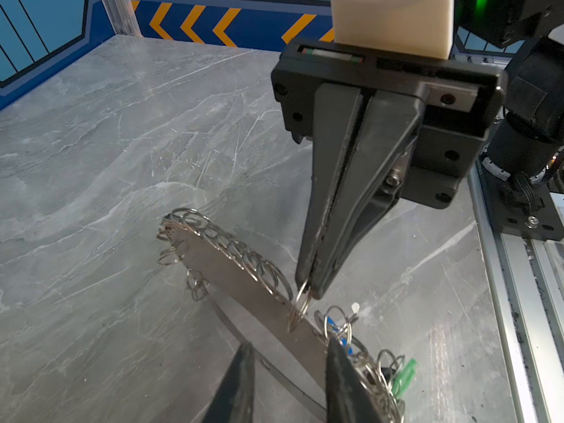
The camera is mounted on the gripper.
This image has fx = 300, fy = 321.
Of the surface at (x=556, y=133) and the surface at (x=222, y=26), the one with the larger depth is the surface at (x=222, y=26).
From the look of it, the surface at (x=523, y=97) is 28.1 centimeters from the camera.
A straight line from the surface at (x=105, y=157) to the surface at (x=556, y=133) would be 51.9 centimeters long.
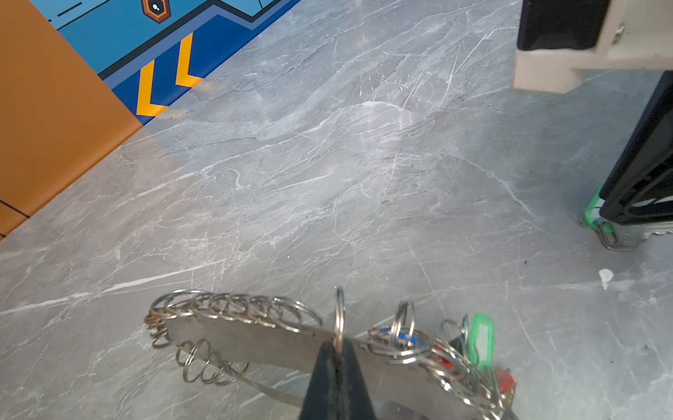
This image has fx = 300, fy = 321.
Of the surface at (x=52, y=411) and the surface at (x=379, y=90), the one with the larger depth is the surface at (x=379, y=90).
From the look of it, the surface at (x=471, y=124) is 29.1 centimeters from the camera.
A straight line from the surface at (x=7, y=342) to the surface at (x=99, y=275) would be 9.4 centimeters long.
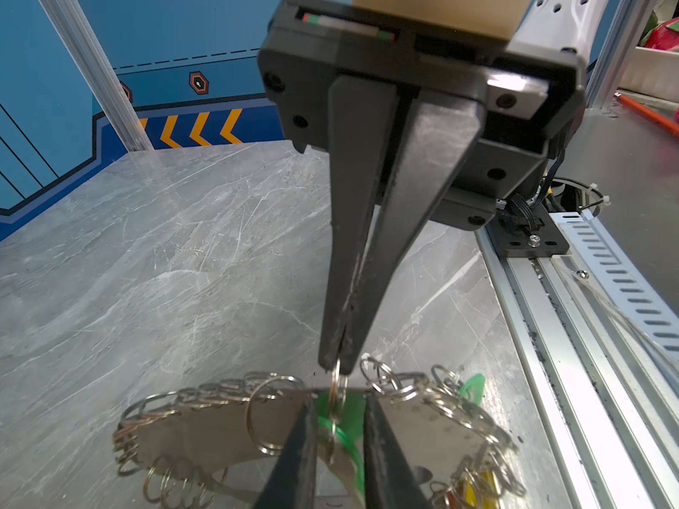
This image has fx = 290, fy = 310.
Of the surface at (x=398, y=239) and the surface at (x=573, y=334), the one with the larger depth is the surface at (x=573, y=334).
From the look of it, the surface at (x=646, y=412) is 19.4 centimeters from the camera.
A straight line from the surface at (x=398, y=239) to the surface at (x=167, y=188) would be 54.7 centimeters long.
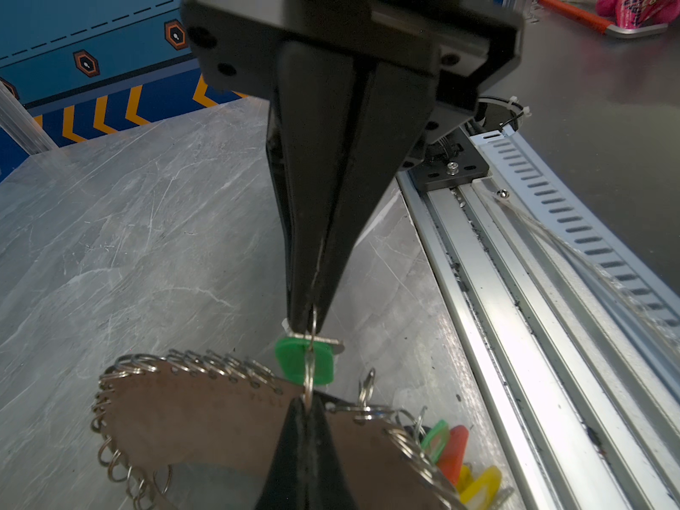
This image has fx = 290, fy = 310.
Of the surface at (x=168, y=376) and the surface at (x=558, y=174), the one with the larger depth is the surface at (x=558, y=174).
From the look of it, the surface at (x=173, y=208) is 34.2 centimeters from the camera.
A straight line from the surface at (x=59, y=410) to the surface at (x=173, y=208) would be 22.1 centimeters long.
